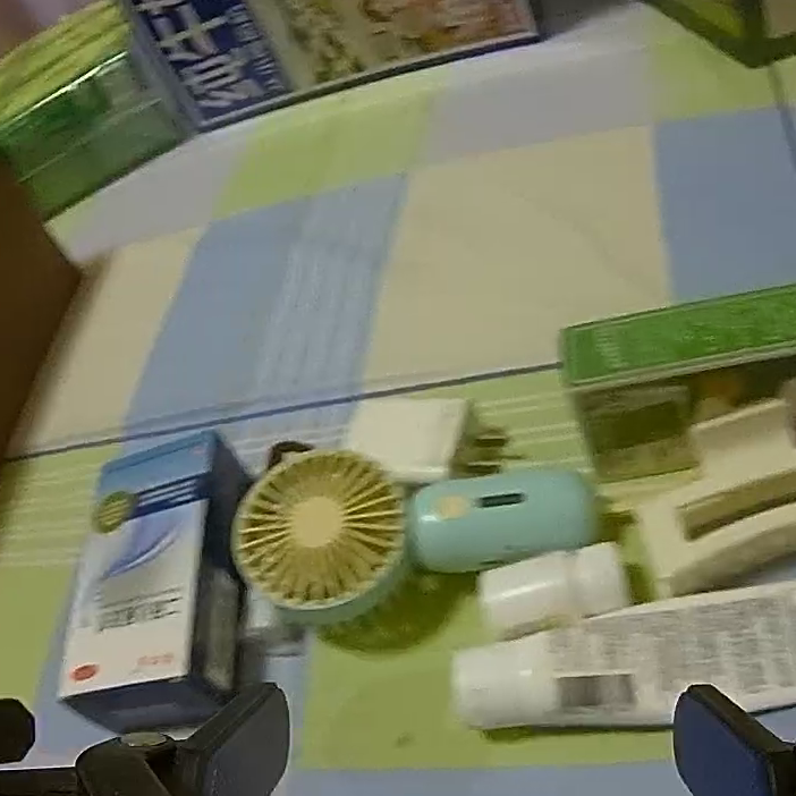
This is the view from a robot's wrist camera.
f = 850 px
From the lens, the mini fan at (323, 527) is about 12in away.
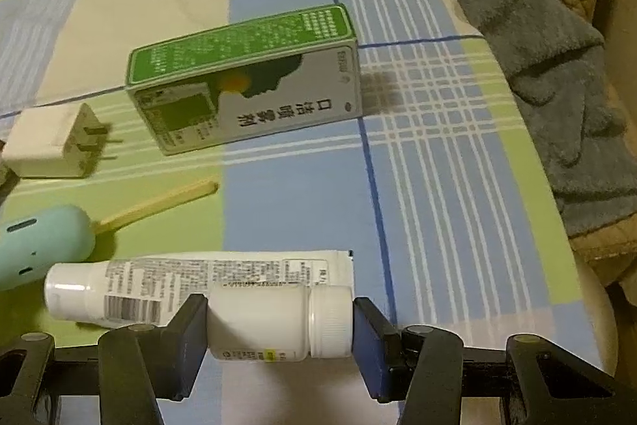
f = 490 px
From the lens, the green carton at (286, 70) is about 9in away.
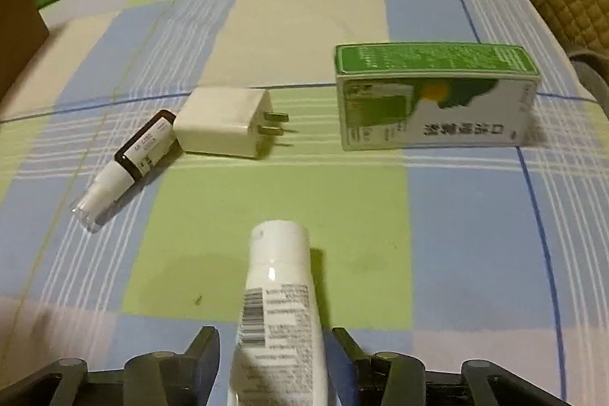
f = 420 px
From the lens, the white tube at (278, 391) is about 5in away.
